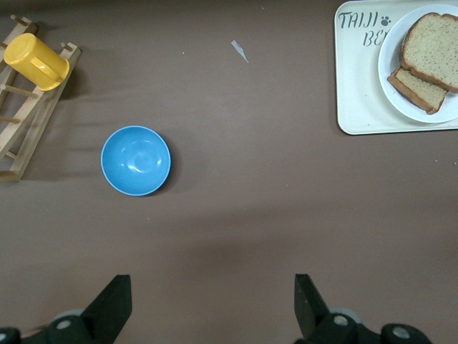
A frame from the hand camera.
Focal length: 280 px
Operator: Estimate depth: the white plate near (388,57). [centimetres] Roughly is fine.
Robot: 56cm
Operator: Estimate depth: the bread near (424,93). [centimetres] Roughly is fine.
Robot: 54cm
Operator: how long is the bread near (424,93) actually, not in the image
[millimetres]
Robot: 114mm
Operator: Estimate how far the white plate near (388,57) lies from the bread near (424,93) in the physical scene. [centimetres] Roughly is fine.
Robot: 10cm
